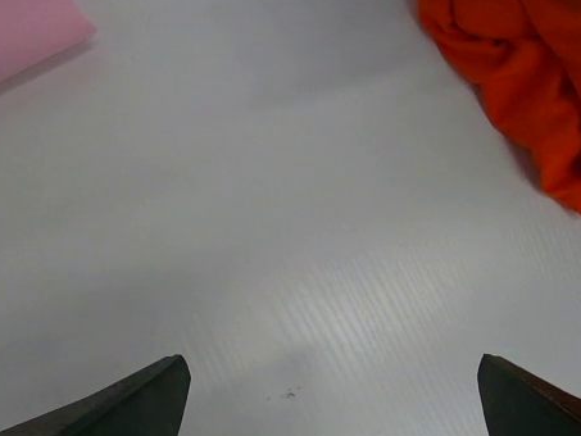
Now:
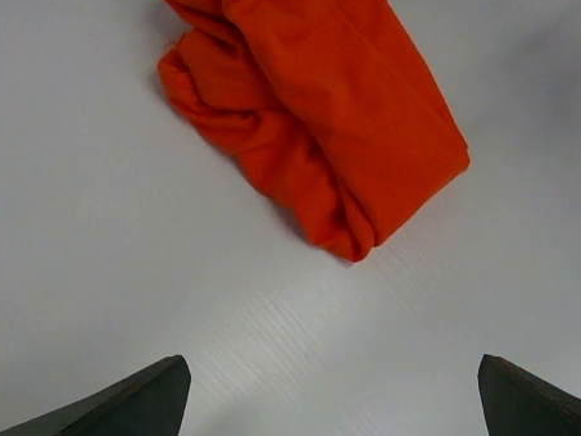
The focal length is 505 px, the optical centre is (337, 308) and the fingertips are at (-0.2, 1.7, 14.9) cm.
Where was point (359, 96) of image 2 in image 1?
out of view
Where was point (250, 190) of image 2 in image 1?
[486, 124]
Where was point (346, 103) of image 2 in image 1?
out of view
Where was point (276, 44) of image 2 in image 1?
out of view
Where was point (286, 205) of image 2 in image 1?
[524, 146]
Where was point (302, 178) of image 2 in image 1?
[548, 117]
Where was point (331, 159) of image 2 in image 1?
out of view
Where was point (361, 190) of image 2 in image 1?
out of view
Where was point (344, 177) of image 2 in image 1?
out of view
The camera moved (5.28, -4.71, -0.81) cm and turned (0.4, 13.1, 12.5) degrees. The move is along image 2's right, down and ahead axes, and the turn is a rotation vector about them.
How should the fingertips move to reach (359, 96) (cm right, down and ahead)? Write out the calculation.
Same point in image 1: out of view, so can't triangulate
Estimated depth ≈ 32.3 cm
Right of the camera = (x - centre x) * depth / focal length = (359 - 337) * 32.3 / 505 = 1.4 cm
Down from the camera = (y - centre y) * depth / focal length = (96 - 308) * 32.3 / 505 = -13.6 cm
From the fingertips = (right, down, depth) - fingertips = (1.4, -13.6, 32.3) - (-0.2, 1.7, 14.9) = (1.6, -15.3, 17.4) cm
Between the fingers? no
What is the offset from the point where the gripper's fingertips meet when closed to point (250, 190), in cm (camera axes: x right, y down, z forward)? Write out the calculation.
Same point in image 1: (486, 124)
Lens distortion: small
Corrected for the turn = (486, 124) rotated by (-0.4, -13.1, -12.5) degrees = (326, 119)
Parallax in x = 326 - 250 = 76 px
Pixels from centre = 326 - 337 = -11 px
Depth = (focal length * move right - pixels from centre * move ahead) / parallax = (505 * 5.28 - (-11) * (-0.81)) / 76 = (2666.4 - 8.91) / 76 = 2657.49 / 76 = 35.0 cm
Right of the camera = (x - centre x) * depth / focal length = (250 - 337) * 35.0 / 505 = -6.0 cm
Down from the camera = (y - centre y) * depth / focal length = (190 - 308) * 35.0 / 505 = -8.2 cm
From the fingertips = (right, down, depth) - fingertips = (-6.0, -8.2, 35.0) - (-0.2, 1.7, 14.9) = (-5.8, -9.9, 20.1) cm
Between the fingers? no
